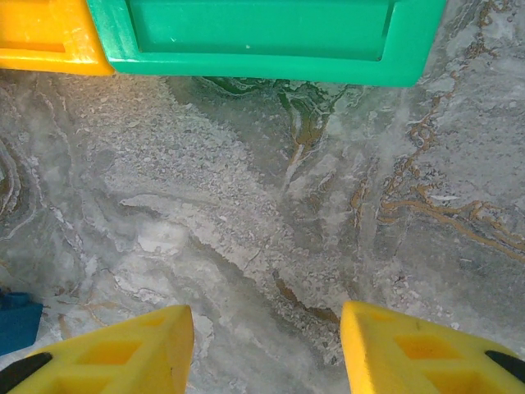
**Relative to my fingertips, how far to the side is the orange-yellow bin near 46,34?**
Something like 3.5 inches left.

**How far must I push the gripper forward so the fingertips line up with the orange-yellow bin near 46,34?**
3.0 inches in the pointing direction.

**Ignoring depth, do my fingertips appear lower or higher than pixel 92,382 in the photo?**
The fingertips are higher in the photo.

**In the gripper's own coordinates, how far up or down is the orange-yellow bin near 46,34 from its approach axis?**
Move 3.0 inches up.

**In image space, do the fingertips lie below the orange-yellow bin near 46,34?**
Yes.

